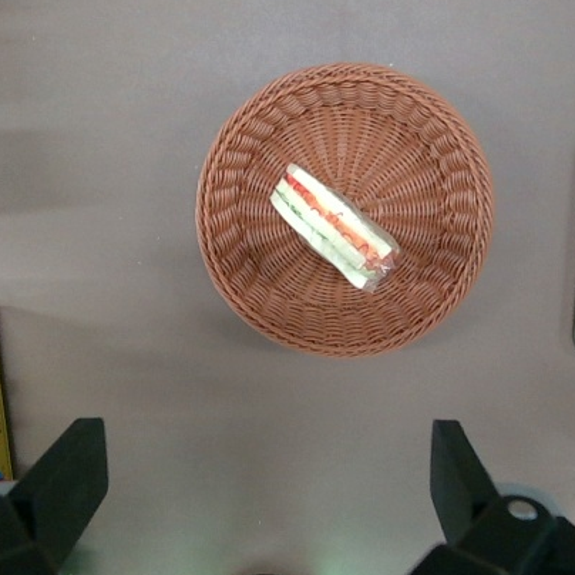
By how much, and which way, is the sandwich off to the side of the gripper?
3.4 centimeters right
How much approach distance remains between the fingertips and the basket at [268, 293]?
42.8 centimeters
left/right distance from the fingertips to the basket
3.5 centimeters left
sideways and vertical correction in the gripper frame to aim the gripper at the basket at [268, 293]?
3.5 centimeters left; 6.6 centimeters down
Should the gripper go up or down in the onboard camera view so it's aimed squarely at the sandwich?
up
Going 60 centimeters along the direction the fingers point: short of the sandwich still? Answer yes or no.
no
